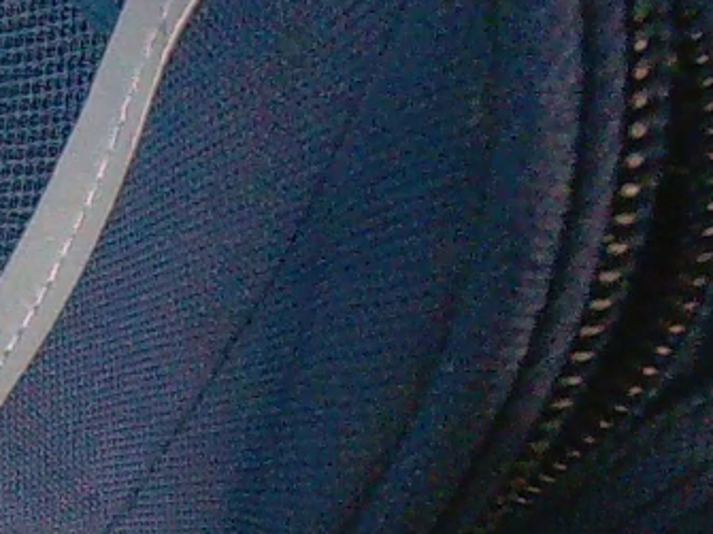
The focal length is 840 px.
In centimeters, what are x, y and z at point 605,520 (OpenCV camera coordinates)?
(2.1, 2.1, 7.1)

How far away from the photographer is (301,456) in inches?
3.03

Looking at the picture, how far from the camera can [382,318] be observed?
2.84 inches

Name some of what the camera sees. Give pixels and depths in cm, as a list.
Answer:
- open zipper [624, 262]: 6.5 cm

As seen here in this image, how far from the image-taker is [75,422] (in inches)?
4.17

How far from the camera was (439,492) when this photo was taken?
6.7 cm

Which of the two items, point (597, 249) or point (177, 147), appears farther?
point (177, 147)

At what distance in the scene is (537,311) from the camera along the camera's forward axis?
6.5 cm

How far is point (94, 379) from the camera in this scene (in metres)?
0.104

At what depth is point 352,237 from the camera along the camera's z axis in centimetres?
7.6

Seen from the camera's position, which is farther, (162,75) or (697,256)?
(162,75)

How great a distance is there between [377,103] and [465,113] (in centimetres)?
1.0

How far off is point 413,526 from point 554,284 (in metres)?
0.022

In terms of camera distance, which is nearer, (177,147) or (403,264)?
(403,264)

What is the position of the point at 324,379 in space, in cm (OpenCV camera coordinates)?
(-0.3, 1.0, 7.6)

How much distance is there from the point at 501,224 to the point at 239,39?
3.8cm

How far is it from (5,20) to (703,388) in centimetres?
9.7

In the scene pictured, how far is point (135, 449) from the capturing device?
99 mm
